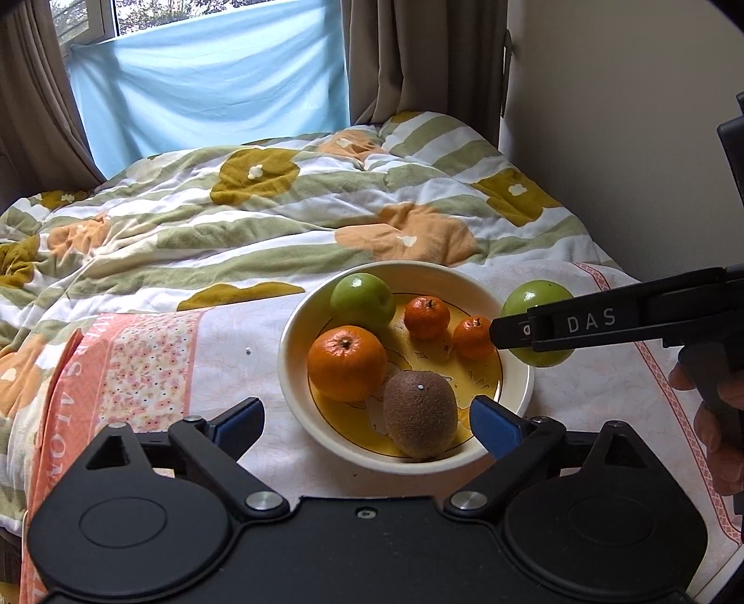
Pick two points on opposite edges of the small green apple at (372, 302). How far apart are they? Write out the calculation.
Actual size ≈ 5.4 cm
Edges: (332, 292), (395, 309)
Size in the image = sqrt((395 - 332)^2 + (309 - 292)^2) = 65 px
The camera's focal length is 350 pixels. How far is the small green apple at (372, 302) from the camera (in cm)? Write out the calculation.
Distance = focal length * actual size / size in the image = 350 * 5.4 / 65 = 29.1 cm
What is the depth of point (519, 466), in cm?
7.3
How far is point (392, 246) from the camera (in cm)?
67.1
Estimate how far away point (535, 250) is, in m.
0.650
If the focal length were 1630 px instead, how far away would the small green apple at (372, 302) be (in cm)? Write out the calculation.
Distance = focal length * actual size / size in the image = 1630 * 5.4 / 65 = 135.4 cm
